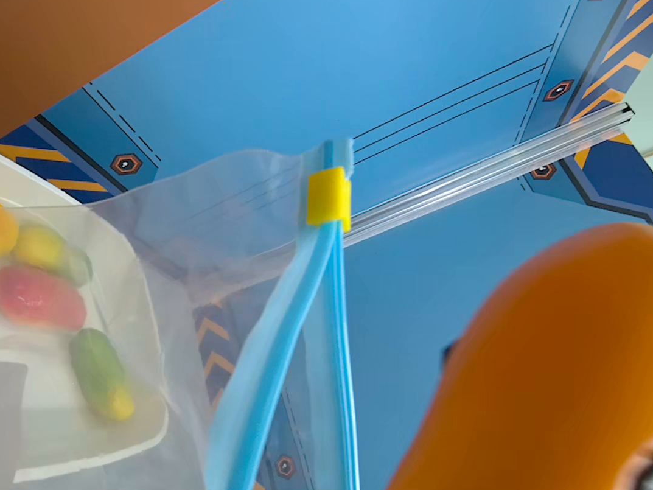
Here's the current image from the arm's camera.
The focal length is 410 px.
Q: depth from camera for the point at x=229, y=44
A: 48.9 centimeters.
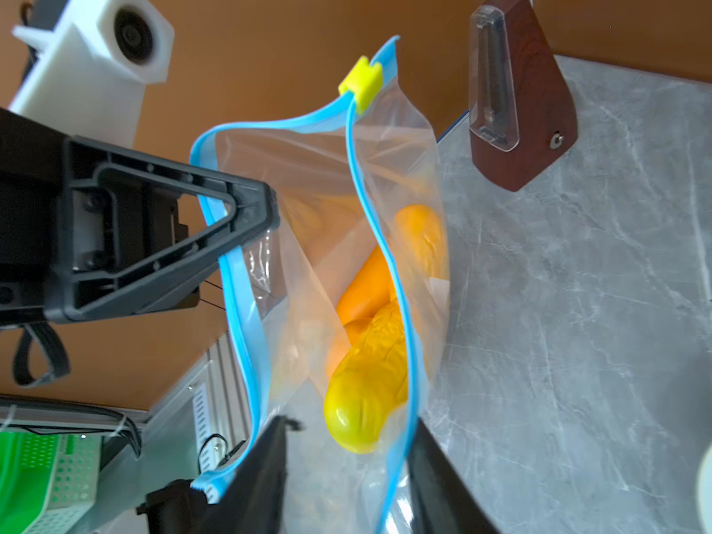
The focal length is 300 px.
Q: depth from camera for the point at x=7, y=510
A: 47.7 centimeters.
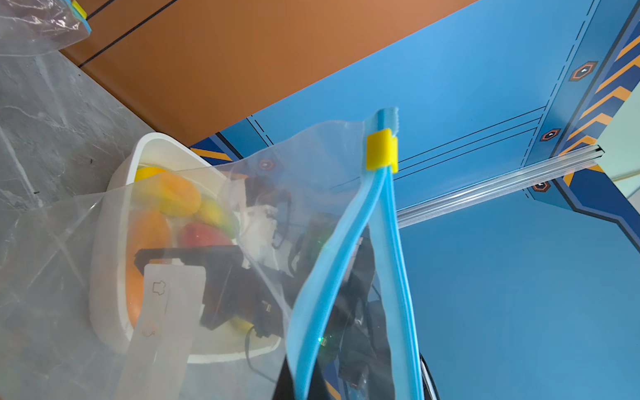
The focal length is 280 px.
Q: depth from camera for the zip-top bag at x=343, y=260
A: 6.6 centimeters.
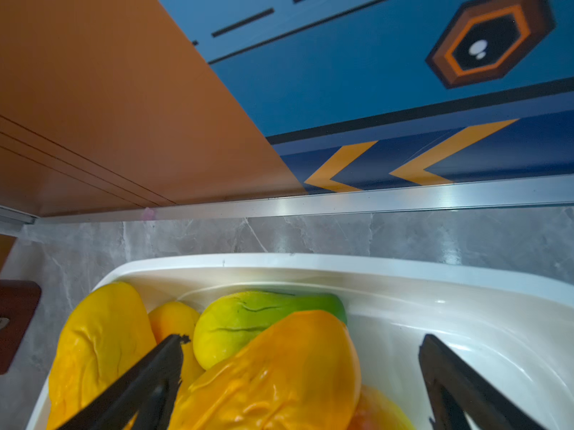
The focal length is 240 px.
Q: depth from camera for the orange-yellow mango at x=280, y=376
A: 10.9 centimeters.
